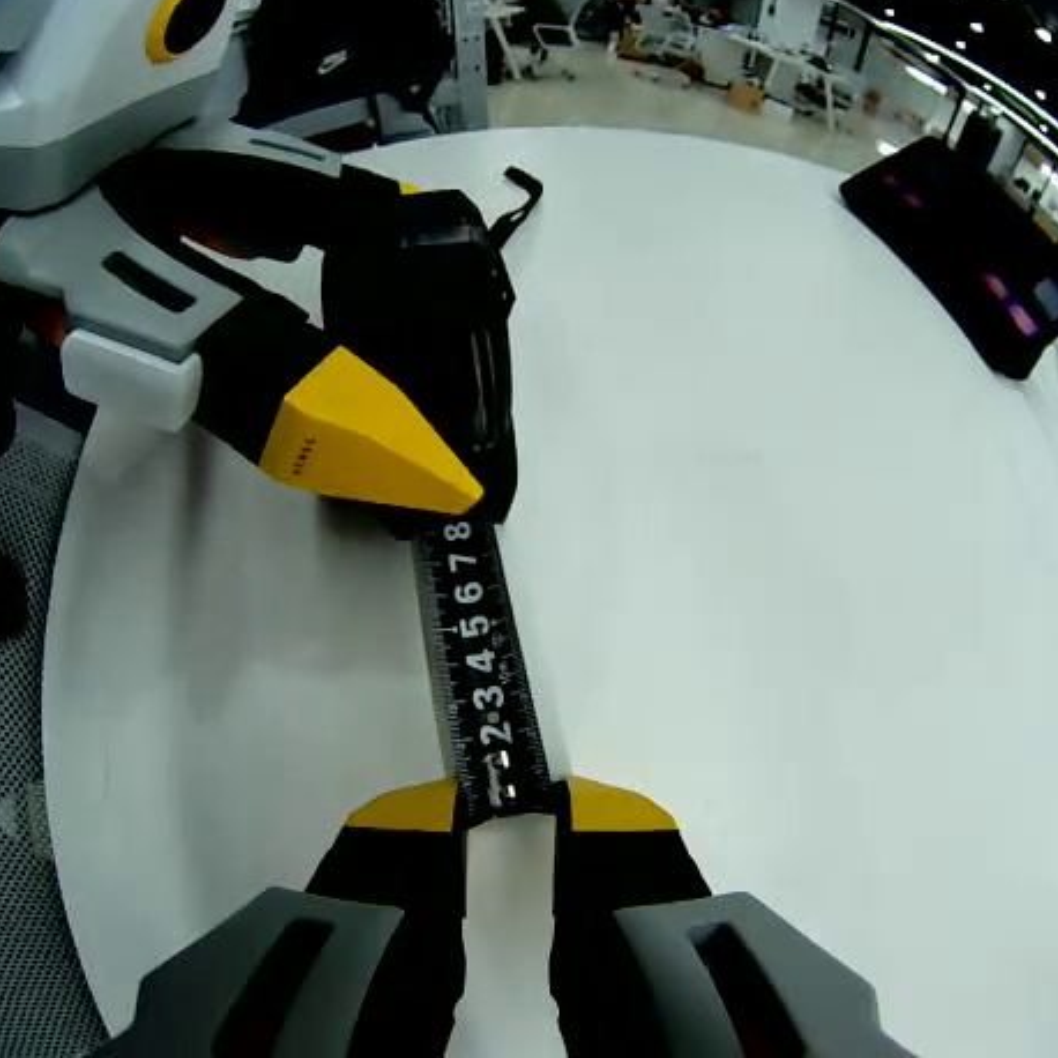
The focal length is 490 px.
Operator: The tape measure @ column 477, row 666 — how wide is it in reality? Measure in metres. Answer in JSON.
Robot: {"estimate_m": 0.023}
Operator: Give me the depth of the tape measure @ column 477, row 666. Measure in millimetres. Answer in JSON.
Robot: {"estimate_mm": 116}
